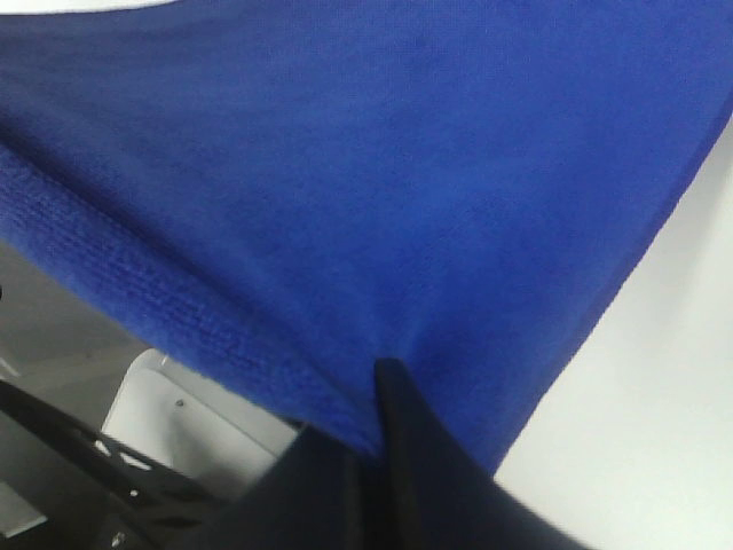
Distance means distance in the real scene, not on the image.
Operator: What's the straight distance from point (321,526) over to point (402,519)? Roughly is fine.
Robot: Around 10 mm
Operator: Between point (540,526) and point (317,472), what's the distance? Roughly is fine.
Robot: Around 29 mm
Operator: Camera distance of point (540,526)? Roughly is fine.
Robot: Around 65 mm
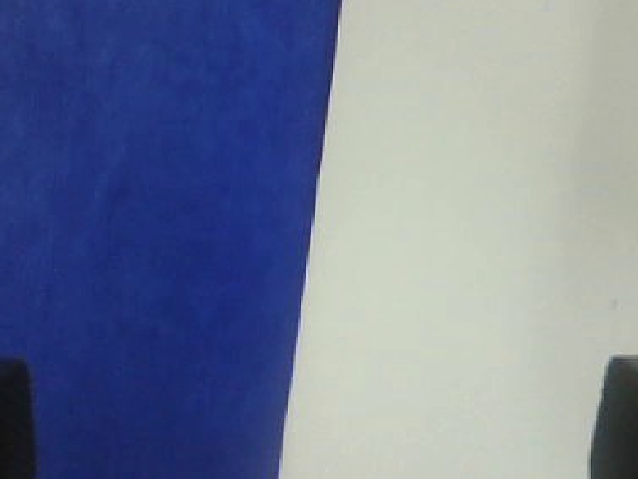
Operator: What's the straight distance from point (505,114) over to point (561,141)? Roughly is fine.
Robot: Around 32 mm
Operator: Between point (579,176) and point (418,293), what's the distance? Roughly is fine.
Robot: Around 103 mm
Operator: Camera distance of point (418,293)? Roughly is fine.
Robot: Around 444 mm
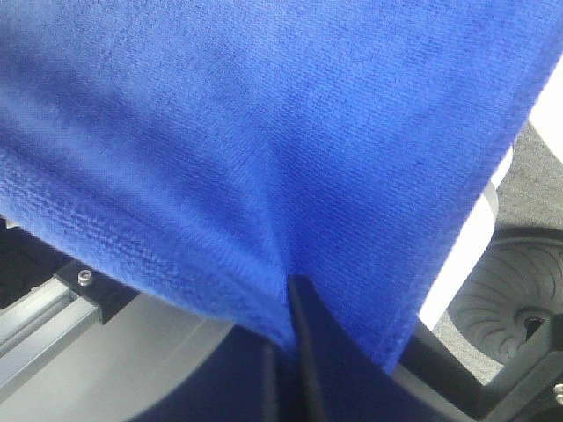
Operator: What's the straight distance from point (514,299) over to point (325,370)? Roughly is fine.
Robot: Around 1168 mm
Operator: Between point (335,326) and point (479,292), what's the distance? Roughly is fine.
Robot: Around 1156 mm
Operator: Camera distance of point (514,299)? Roughly is fine.
Robot: Around 1077 mm
